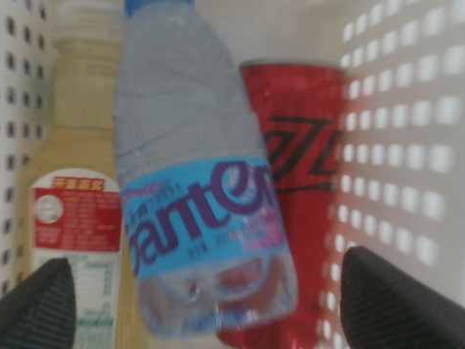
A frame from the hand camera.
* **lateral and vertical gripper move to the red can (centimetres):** right by 4.5, then up by 2.9
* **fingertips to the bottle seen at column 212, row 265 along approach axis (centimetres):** 3.1
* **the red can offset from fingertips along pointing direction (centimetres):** 11.9
